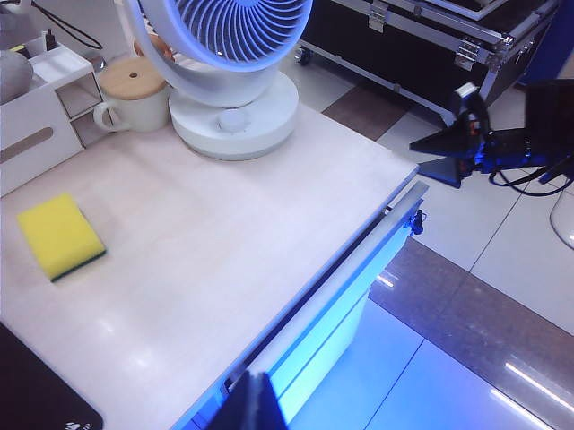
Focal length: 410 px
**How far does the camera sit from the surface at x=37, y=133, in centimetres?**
56 centimetres

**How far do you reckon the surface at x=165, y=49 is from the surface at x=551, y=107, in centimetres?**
54 centimetres

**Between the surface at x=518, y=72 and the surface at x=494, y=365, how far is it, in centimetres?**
132 centimetres

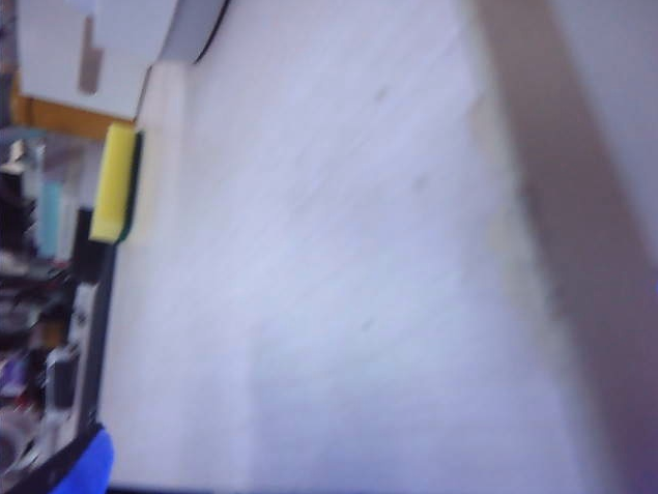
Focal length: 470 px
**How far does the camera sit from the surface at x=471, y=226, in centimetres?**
6 centimetres

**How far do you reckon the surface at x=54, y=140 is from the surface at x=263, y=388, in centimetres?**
62 centimetres

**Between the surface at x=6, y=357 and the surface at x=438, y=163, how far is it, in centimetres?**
203 centimetres

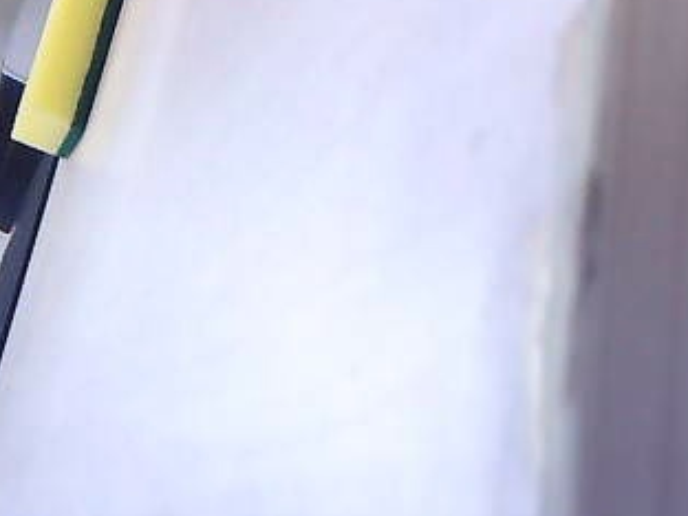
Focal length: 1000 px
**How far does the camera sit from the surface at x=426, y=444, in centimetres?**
8 centimetres

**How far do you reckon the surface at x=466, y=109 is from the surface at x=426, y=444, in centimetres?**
3 centimetres

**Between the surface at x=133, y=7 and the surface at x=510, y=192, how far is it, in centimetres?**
40 centimetres

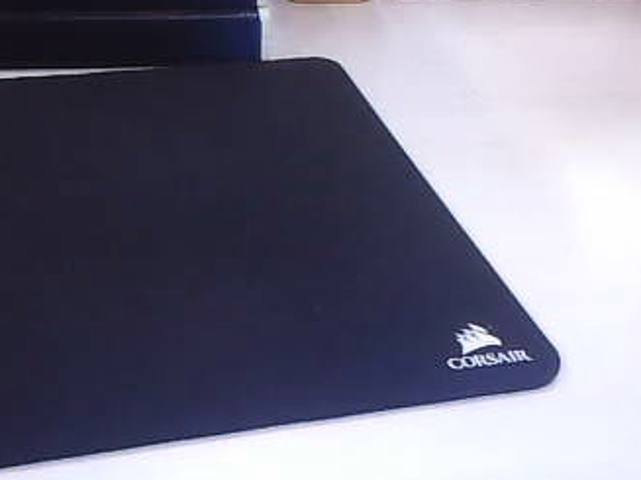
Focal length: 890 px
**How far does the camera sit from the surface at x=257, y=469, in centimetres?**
26 centimetres

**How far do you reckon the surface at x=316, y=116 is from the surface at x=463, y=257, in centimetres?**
13 centimetres

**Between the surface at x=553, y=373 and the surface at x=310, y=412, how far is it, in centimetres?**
9 centimetres

